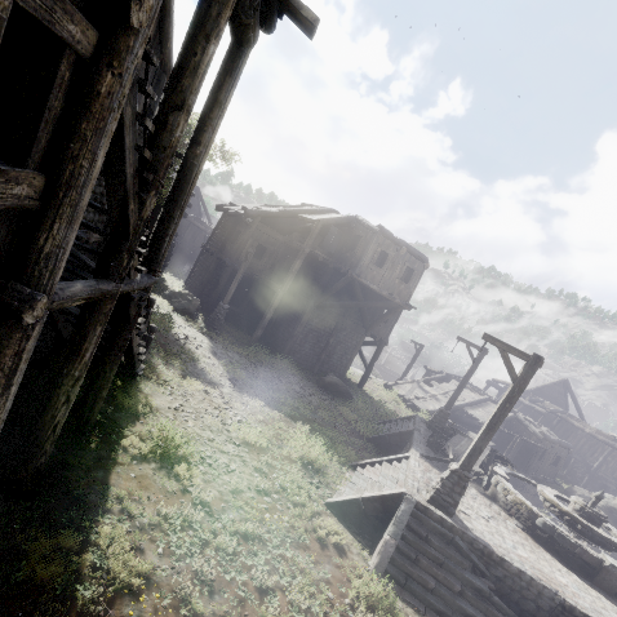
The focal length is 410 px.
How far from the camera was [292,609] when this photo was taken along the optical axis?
22.9 feet

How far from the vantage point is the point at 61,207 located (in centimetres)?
370

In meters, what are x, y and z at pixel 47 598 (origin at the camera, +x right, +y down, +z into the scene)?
(-3.54, 3.92, 5.06)

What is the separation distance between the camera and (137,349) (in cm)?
1026

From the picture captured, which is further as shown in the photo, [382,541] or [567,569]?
[567,569]

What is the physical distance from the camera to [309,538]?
9365 millimetres

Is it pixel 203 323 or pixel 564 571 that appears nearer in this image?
pixel 564 571

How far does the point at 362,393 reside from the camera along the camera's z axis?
28833 millimetres

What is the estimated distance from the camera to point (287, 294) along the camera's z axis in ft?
89.6

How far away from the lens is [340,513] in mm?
11141

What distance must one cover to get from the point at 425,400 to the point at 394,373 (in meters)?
27.0

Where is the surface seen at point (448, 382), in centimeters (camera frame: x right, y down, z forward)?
(1243, 680, 3790)

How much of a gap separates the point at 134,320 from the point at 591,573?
14.5 m

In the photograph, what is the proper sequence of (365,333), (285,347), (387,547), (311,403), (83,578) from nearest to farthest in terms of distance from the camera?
(83,578)
(387,547)
(311,403)
(285,347)
(365,333)

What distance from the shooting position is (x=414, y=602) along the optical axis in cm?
919

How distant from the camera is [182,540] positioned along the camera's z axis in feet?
23.3

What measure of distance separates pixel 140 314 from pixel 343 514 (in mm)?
7627

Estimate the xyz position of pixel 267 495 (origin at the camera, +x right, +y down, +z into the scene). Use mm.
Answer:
(-1053, 4770, 10169)

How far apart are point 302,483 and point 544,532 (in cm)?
780

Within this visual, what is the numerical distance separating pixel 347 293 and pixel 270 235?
6.07 metres

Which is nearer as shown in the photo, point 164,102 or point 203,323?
point 164,102

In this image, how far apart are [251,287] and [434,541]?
69.1 feet

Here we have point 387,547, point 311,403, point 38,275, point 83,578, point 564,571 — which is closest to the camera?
point 38,275
